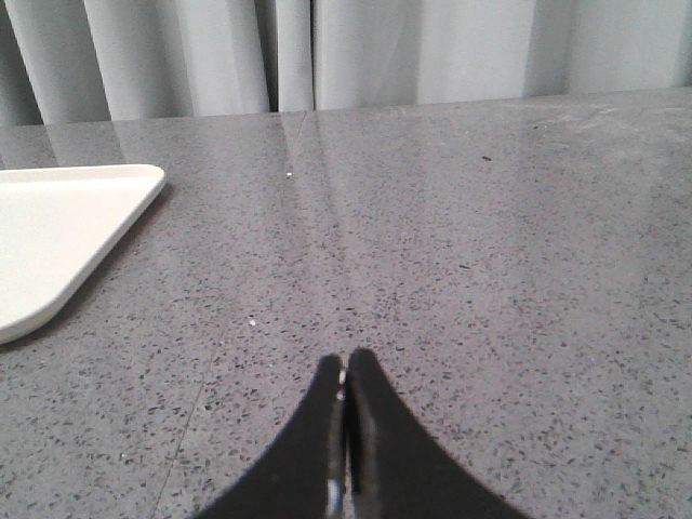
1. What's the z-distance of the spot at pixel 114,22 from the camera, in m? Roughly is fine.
0.58 meters, roughly.
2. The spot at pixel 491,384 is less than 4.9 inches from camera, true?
no
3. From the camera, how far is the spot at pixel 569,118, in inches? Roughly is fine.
About 20 inches from the camera.
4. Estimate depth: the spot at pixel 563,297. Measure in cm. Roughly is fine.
Its depth is about 26 centimeters.
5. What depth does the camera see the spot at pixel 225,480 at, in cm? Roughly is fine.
That's 18 centimeters.
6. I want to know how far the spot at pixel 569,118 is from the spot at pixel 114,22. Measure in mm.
Approximately 484 millimeters.
